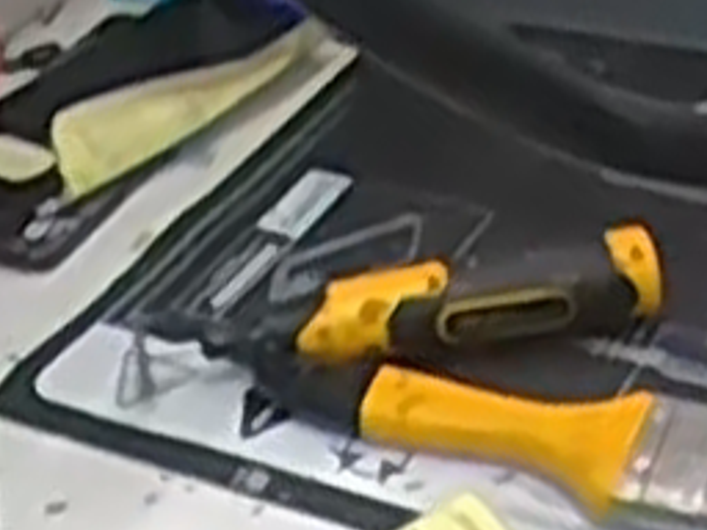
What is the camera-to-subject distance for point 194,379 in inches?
25.58

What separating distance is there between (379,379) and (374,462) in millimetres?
28

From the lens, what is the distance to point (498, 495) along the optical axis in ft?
1.950

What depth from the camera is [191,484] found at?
2.003ft

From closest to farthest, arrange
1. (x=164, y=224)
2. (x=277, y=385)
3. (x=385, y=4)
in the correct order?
(x=385, y=4)
(x=277, y=385)
(x=164, y=224)

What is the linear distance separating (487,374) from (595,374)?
0.035 metres

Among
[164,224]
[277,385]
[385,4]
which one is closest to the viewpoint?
[385,4]

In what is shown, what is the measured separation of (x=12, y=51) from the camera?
0.857m

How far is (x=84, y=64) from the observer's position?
848mm

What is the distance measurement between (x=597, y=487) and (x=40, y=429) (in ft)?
0.595

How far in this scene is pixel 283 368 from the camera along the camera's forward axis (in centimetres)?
63.4

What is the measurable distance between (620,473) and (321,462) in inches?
3.71

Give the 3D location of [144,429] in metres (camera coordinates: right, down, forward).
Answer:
(-0.064, 0.051, 0.634)

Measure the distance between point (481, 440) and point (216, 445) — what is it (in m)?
0.083

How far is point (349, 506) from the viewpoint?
1.965ft

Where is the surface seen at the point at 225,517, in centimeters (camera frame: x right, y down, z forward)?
(-3.7, 7.4, 59.8)

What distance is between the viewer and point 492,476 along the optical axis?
1.957 feet

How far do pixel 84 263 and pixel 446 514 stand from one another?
0.661ft

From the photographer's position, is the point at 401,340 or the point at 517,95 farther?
the point at 401,340

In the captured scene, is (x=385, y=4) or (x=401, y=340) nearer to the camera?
(x=385, y=4)

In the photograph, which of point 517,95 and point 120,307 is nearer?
point 517,95

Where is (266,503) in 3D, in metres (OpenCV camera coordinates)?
(-0.025, 0.070, 0.601)

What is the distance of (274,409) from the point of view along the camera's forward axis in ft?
2.058
